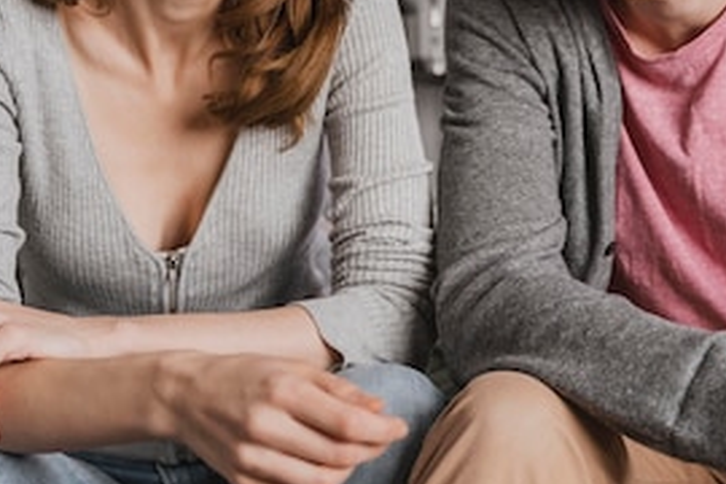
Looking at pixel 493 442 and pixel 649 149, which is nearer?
pixel 493 442

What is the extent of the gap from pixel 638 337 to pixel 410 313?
1.04 feet

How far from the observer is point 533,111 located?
4.43ft

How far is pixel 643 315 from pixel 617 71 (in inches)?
13.0

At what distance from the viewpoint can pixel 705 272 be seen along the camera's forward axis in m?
1.35

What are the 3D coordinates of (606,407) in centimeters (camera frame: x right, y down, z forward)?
(18, 12, 107)

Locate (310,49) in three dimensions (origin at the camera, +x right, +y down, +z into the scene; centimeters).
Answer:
(-5, -19, 139)

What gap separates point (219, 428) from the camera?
3.43ft

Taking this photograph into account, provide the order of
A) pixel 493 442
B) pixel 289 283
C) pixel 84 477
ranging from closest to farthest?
1. pixel 493 442
2. pixel 84 477
3. pixel 289 283

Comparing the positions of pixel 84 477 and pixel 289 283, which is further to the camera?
pixel 289 283

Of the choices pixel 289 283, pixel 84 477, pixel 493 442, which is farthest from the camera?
pixel 289 283

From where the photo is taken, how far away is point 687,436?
1031 mm

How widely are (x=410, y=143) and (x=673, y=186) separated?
258 mm

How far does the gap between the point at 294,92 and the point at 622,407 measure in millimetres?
488

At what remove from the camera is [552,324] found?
115 centimetres

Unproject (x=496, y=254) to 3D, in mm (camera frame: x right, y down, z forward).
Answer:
(116, 10, 1259)

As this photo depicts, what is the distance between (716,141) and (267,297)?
46cm

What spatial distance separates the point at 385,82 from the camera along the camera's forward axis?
143cm

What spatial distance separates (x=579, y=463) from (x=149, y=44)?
0.64 m

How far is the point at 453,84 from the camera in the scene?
1408 millimetres

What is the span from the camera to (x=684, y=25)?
53.1 inches

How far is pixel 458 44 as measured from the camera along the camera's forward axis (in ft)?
4.64
